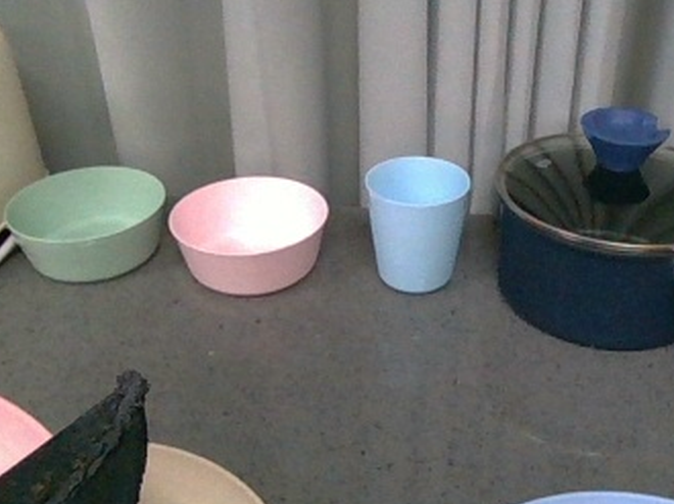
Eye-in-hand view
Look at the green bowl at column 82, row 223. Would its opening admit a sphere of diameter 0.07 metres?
yes

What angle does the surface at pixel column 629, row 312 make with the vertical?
approximately 2 degrees

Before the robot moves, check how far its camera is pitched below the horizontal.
approximately 33 degrees

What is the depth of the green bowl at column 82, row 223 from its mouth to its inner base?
approximately 0.04 metres

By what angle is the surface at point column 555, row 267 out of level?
approximately 89 degrees

